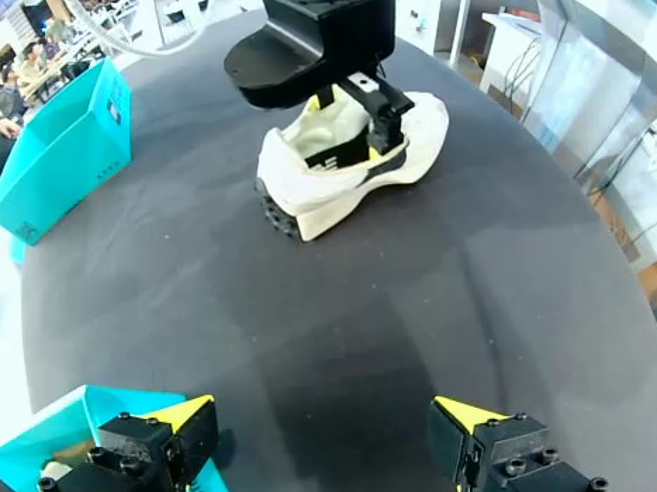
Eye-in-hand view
range to the point at (487, 345) - 0.27 m
range to the point at (114, 385) - 0.26 m
range to the point at (450, 391) - 0.25 m
